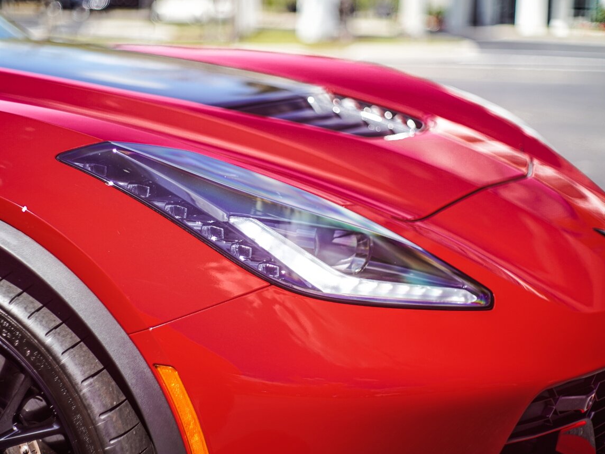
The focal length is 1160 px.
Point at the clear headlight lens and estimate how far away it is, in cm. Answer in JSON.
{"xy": [281, 230], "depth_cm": 174.2}
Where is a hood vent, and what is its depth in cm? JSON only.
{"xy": [334, 114], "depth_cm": 221.1}
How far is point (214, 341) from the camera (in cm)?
168.6
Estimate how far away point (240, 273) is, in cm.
169.4
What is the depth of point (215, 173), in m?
1.777
